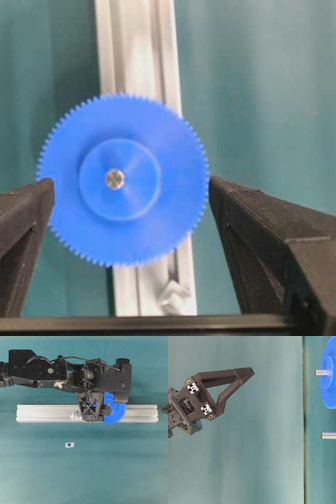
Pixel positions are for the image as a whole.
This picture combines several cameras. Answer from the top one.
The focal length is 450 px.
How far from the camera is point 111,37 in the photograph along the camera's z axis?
13.83 inches

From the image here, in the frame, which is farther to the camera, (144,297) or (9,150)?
(9,150)

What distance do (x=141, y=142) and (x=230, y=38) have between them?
0.404ft

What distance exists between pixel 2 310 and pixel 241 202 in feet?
0.241

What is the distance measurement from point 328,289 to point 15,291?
0.283 feet

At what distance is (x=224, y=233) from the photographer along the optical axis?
0.147 meters

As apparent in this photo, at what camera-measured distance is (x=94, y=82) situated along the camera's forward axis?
0.373 m

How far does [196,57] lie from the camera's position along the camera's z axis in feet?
1.211

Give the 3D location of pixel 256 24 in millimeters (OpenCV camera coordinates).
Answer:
(72, -118, 368)

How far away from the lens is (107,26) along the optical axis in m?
0.352

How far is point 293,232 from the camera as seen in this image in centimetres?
10.4

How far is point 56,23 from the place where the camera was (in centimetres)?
37.5

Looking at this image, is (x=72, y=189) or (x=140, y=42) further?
(x=140, y=42)

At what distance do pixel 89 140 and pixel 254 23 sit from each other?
0.168 meters

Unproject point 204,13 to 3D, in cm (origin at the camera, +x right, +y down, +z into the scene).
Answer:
(3.0, -12.8, 37.0)

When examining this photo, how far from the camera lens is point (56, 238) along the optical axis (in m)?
0.368

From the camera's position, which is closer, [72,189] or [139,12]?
[72,189]

